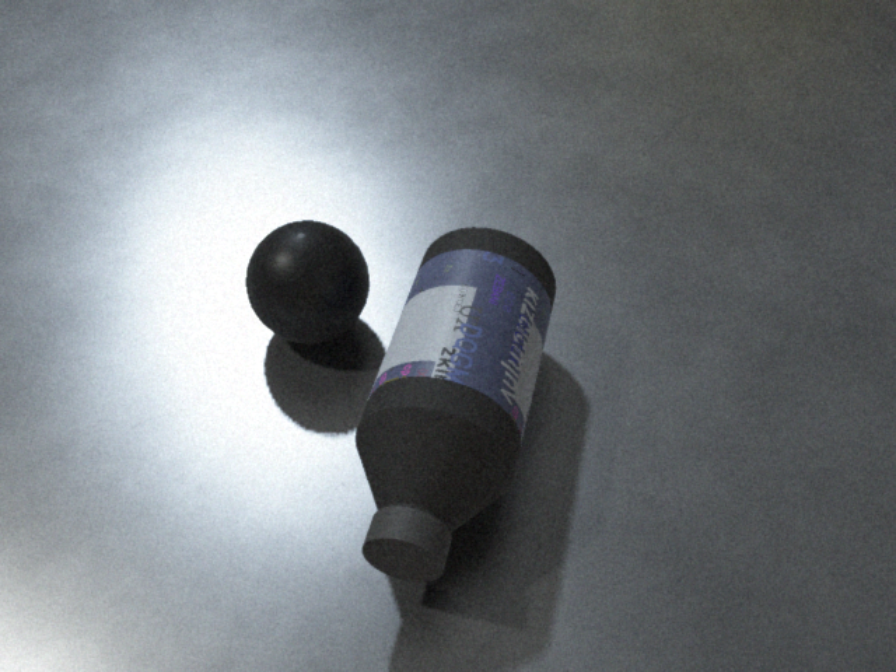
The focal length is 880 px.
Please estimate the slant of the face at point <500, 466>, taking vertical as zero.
17°

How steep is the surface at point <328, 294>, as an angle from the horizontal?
62°

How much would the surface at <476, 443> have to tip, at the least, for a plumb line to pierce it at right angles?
48°

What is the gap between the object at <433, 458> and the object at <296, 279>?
2 cm

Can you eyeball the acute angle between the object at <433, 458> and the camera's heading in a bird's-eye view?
13°

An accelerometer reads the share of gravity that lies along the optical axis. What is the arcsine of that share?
48°

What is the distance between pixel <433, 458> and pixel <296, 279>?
11 cm

